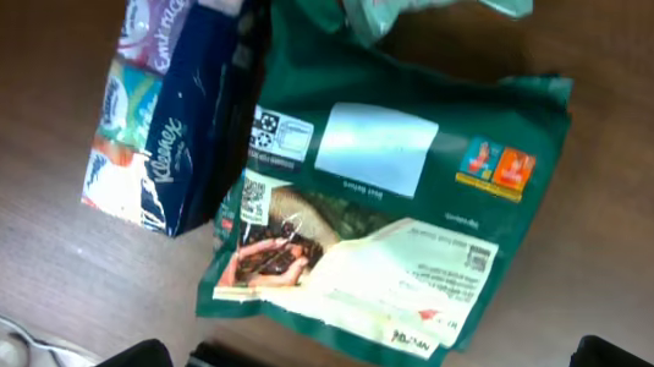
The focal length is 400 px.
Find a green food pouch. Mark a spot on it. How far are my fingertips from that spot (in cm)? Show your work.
Where the fingertips would meet: at (376, 361), depth ≈ 9.5 cm
Green food pouch: at (383, 202), depth ≈ 23.0 cm
Forward = object depth - fingertip depth = 23.0 - 9.5 = 13.5 cm
Right of the fingertips ≈ 0.3 cm
Down from the fingertips ≈ -4.4 cm
Distance = sqrt(forward^2 + right^2 + down^2) = sqrt(13.5^2 + 0.3^2 + (-4.4)^2) = 14.2 cm
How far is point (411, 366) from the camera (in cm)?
30.9
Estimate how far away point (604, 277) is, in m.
0.317
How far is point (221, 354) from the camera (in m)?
0.357
